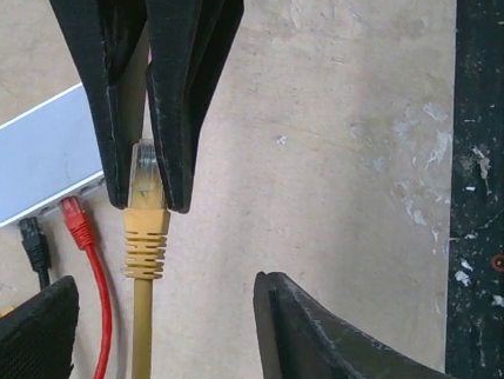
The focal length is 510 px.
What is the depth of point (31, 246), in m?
0.32
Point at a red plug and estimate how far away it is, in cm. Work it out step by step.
Location: (74, 217)
Edge pixels: (66, 198), (87, 248)
Apparent size = sqrt((87 - 66)^2 + (248 - 198)^2) = 54 px
Real size ≈ 3.5 cm
Depth = focal length * real size / apparent size = 510 * 3.5 / 54 = 33.1 cm
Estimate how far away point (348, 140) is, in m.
0.30
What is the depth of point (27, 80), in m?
0.37
